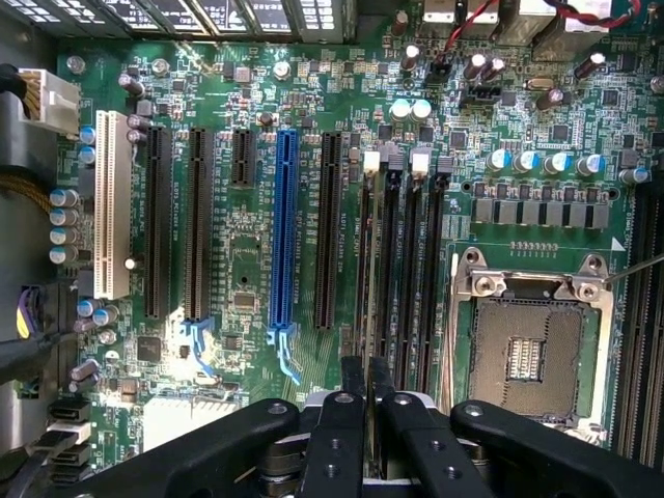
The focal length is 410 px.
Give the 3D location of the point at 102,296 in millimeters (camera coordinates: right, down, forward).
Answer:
(-104, 19, 184)

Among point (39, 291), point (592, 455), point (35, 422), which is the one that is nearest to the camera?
point (592, 455)

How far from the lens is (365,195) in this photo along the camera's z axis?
0.186 m

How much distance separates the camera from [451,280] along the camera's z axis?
7.24 inches

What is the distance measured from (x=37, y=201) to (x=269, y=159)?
0.111 metres

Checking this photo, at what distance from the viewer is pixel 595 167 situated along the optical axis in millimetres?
176

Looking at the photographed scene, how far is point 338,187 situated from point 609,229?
0.126 meters

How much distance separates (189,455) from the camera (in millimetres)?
82

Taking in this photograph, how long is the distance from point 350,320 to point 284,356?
3.5cm

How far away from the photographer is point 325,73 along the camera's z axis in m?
0.187

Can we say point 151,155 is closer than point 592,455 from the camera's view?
No

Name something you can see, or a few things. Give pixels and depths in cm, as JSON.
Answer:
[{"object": "square silver processor socket", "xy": [529, 354], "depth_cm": 19.0}, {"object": "green motherboard", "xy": [244, 260], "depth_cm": 19.5}, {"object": "ram", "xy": [365, 270], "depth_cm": 19.1}]

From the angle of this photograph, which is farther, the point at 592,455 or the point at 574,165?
the point at 574,165

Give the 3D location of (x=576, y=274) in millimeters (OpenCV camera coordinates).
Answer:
(113, 9, 187)

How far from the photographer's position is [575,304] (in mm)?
187

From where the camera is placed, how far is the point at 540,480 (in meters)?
0.085

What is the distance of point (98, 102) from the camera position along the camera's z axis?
193 millimetres

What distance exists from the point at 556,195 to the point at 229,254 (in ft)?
0.506
